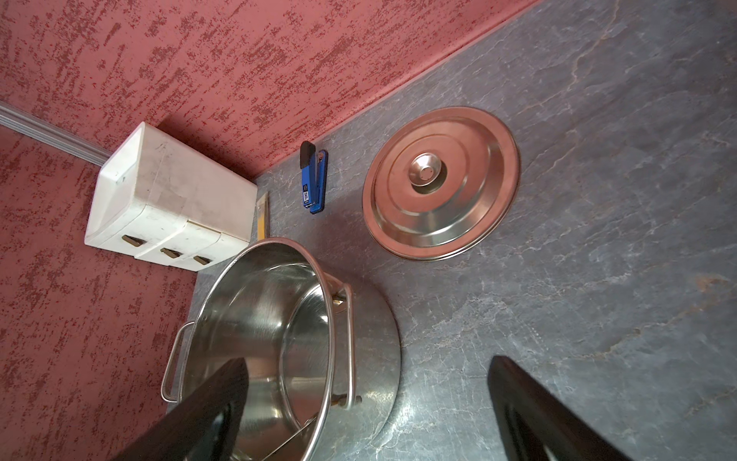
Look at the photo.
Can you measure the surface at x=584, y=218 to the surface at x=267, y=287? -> 454 mm
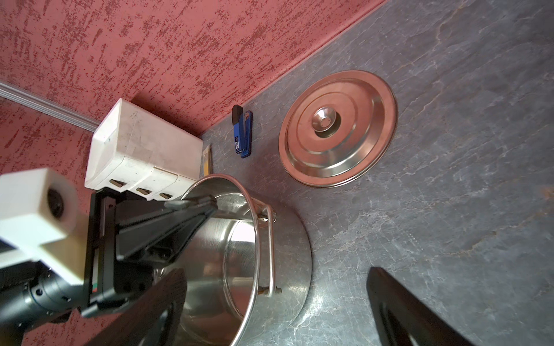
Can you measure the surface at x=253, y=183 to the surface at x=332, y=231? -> 245 mm
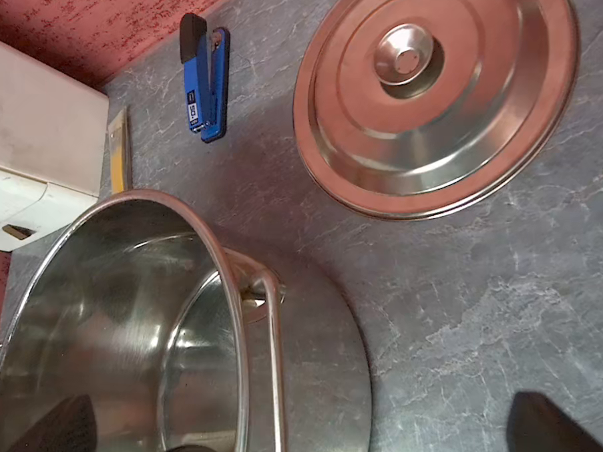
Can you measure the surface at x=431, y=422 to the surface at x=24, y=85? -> 626 mm
